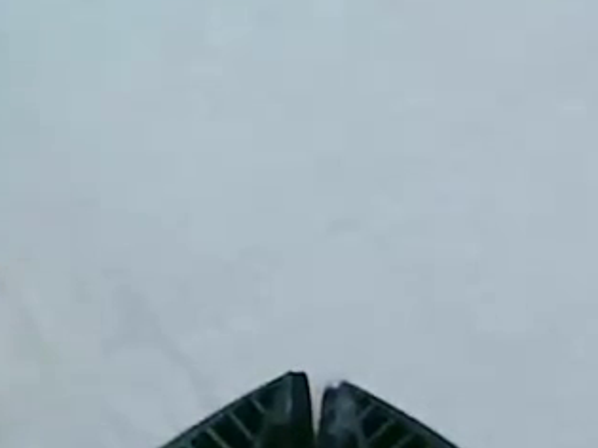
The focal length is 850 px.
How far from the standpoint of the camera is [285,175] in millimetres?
273

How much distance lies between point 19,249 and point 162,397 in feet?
0.23

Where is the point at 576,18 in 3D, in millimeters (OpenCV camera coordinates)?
(94, -70, 291)

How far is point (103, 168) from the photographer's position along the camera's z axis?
282mm

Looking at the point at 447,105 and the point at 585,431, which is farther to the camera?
the point at 447,105

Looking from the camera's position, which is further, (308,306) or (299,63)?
(299,63)

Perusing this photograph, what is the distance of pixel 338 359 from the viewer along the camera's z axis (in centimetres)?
24.1

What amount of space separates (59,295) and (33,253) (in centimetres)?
1.8

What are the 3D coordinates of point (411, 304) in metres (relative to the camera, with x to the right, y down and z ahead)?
(0.033, 0.023, 0.247)

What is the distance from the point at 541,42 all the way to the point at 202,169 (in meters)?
0.12

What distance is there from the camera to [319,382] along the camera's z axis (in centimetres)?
23.9

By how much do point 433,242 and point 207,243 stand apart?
0.226ft

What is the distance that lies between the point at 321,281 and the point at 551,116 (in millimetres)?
93

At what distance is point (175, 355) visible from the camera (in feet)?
0.81

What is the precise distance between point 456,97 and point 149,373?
13.1cm

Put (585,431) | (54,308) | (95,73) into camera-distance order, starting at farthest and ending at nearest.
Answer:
(95,73) → (54,308) → (585,431)

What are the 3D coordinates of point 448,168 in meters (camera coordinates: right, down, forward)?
(0.047, -0.018, 0.268)

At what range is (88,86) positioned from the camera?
29.9cm

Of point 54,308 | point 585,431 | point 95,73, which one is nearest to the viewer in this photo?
point 585,431

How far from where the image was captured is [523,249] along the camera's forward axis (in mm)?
251

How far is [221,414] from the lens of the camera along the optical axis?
0.12 m

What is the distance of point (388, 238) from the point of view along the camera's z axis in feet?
0.85
